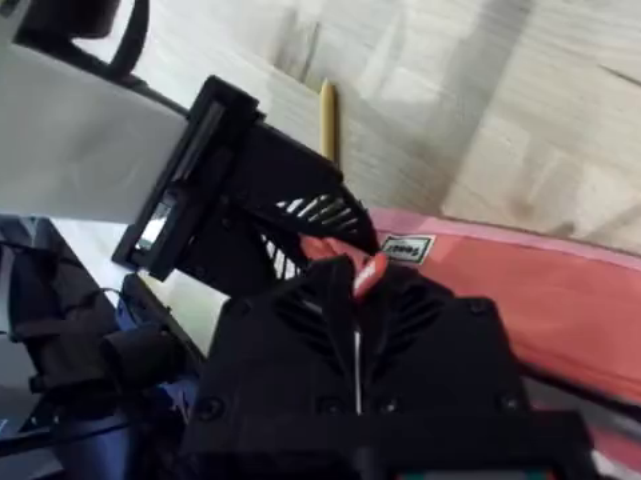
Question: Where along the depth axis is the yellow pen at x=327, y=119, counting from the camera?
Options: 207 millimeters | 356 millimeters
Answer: 356 millimeters

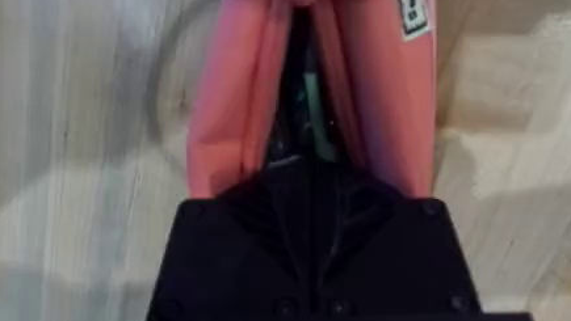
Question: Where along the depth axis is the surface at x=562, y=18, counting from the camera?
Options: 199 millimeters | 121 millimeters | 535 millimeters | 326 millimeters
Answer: 199 millimeters

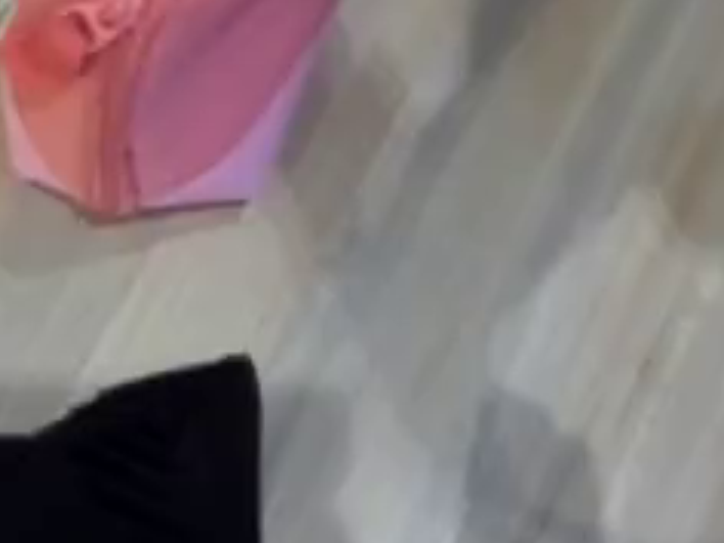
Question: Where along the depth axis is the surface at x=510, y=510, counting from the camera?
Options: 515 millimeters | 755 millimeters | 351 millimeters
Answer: 351 millimeters

